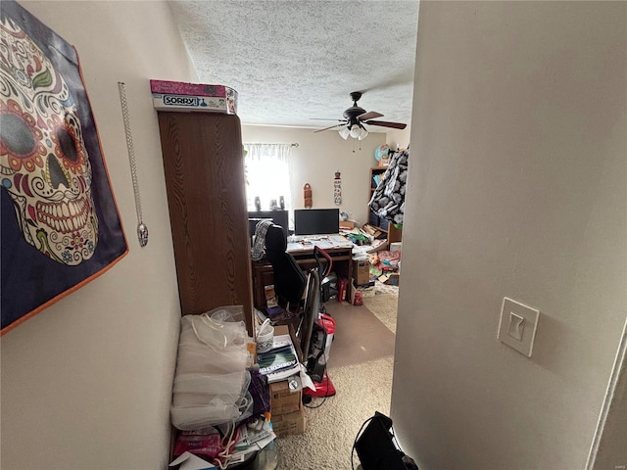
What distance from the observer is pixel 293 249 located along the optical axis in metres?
2.79

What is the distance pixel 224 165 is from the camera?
1.14m

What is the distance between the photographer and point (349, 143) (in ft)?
14.8

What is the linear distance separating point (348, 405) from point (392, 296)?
1.79 m

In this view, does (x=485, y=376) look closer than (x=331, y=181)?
Yes

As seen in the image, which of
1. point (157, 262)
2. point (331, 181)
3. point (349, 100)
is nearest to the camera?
point (157, 262)

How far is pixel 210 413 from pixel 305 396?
1017 mm

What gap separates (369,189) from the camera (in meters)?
4.73

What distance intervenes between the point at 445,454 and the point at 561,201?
911mm

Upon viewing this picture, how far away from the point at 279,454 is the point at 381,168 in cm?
429

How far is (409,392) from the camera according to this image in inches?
40.8

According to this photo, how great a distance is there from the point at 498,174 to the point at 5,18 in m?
0.91

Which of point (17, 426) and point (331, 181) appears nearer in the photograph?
point (17, 426)

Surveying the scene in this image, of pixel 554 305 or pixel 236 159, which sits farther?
pixel 236 159

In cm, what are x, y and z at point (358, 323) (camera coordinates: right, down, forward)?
(48, 95, 264)

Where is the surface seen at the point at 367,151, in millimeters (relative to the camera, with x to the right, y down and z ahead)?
(1022, -1574, 4641)

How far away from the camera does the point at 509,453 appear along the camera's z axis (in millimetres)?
643

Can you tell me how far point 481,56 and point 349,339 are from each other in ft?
7.51

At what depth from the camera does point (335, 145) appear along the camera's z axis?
4449 millimetres

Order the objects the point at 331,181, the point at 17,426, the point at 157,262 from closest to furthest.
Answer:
1. the point at 17,426
2. the point at 157,262
3. the point at 331,181

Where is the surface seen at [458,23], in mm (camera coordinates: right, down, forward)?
(412, -602, 705)

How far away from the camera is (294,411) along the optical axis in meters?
1.44

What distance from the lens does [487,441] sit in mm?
705
